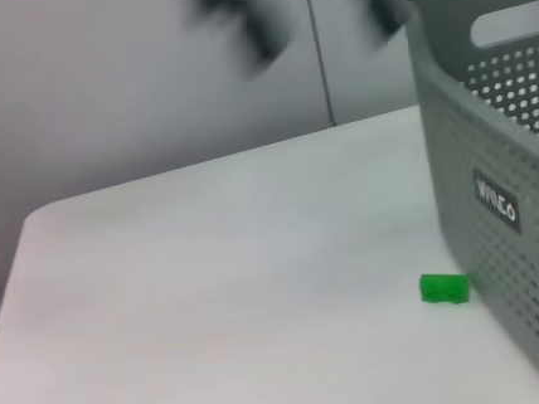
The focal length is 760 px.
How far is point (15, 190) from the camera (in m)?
0.801
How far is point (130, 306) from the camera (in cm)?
56.5
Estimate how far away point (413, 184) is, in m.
0.657
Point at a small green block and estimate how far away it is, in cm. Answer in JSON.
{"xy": [438, 287], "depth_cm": 49.3}
